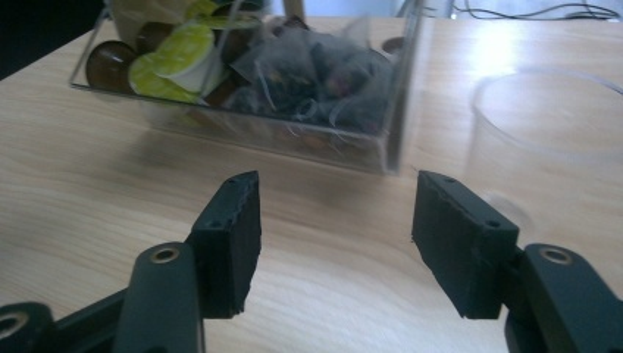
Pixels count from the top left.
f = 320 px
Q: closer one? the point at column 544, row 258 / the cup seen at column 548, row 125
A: The point at column 544, row 258.
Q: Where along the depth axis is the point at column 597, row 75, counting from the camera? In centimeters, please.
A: Approx. 30.8 centimeters.
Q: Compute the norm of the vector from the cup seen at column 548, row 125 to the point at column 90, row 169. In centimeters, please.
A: Approx. 36.4 centimeters.
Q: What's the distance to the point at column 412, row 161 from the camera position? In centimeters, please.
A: Approx. 26.1 centimeters.
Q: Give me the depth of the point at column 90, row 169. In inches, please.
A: Approx. 11.9 inches.
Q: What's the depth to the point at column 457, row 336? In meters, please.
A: Approx. 0.172 meters.
